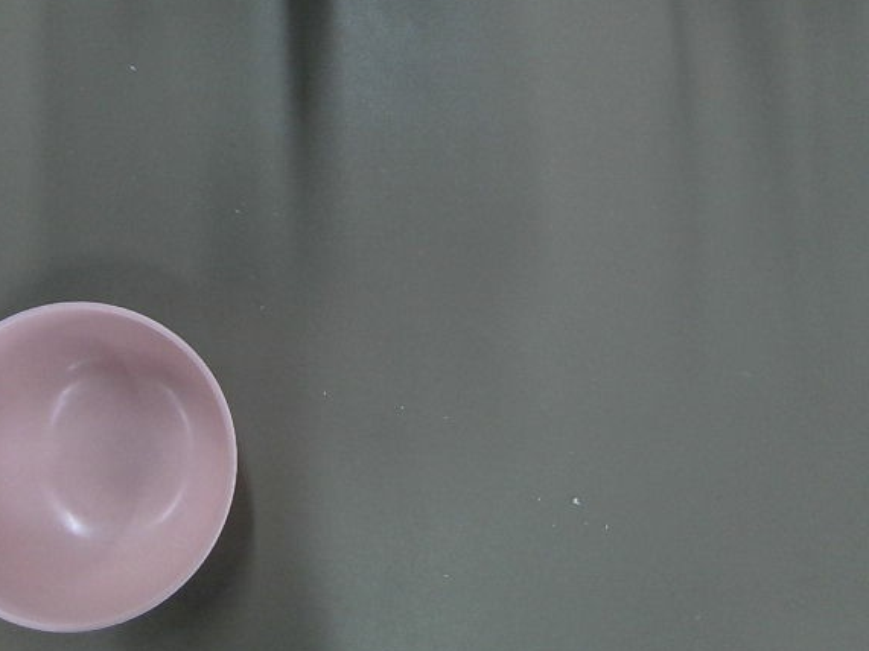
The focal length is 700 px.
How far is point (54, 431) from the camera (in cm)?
34.2
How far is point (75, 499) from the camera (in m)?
0.339
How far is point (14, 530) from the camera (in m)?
0.321
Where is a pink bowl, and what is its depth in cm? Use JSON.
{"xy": [72, 461], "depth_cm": 34.1}
